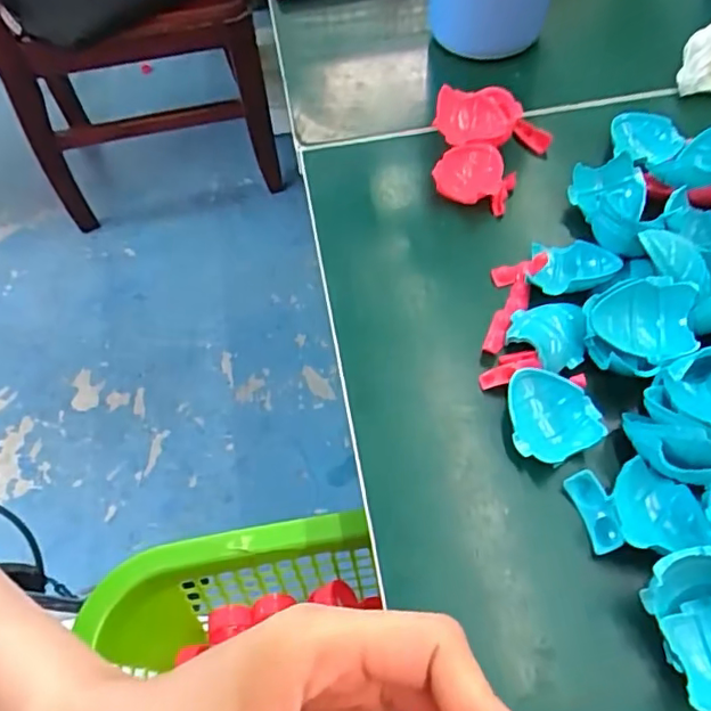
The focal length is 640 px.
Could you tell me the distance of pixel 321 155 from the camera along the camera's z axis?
16.30 inches

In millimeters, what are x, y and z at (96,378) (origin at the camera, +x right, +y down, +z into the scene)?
(-504, 45, 1243)

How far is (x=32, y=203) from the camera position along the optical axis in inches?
61.26

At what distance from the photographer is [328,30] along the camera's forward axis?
48.9cm

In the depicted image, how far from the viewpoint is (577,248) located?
33.7 cm

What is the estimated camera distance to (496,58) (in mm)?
464

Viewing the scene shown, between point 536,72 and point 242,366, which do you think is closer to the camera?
point 536,72

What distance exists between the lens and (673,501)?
0.265 meters

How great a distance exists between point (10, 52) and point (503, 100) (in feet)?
3.360

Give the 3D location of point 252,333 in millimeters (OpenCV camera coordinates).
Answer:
(-208, -45, 1291)

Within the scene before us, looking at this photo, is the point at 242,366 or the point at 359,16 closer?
the point at 359,16

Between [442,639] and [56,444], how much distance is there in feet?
3.767

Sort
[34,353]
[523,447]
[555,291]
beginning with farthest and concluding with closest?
[34,353]
[555,291]
[523,447]

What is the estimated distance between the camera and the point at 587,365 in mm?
307

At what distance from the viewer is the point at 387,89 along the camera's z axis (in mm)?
433

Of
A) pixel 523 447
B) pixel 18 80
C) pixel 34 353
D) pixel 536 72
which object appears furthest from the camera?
pixel 34 353

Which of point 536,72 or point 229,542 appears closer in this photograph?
point 229,542

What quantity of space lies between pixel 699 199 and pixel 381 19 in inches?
11.31

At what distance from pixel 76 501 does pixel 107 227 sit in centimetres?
68.8

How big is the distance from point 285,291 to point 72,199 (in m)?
0.539

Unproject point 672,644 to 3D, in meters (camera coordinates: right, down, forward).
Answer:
(0.114, 0.104, 0.230)

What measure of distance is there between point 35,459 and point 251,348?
1.427ft

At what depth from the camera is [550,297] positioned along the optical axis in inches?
12.67
